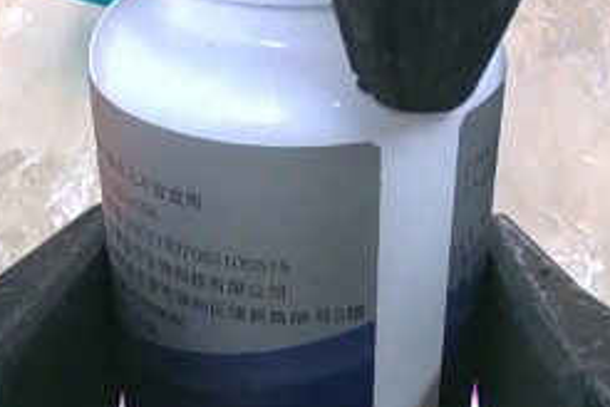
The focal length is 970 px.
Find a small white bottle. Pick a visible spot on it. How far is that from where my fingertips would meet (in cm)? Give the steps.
Where the fingertips would meet: pixel (302, 234), depth: about 14.8 cm
Small white bottle: pixel (298, 227), depth: about 10.2 cm
Ahead = object depth - fingertip depth = 10.2 - 14.8 = -4.6 cm
Right of the fingertips: about 0.2 cm
Down from the fingertips: about -0.8 cm
Total distance = sqrt(ahead^2 + right^2 + down^2) = sqrt((-4.6)^2 + 0.2^2 + (-0.8)^2) = 4.7 cm
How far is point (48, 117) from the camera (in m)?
0.321
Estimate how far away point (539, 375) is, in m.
0.094
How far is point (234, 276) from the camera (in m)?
0.105
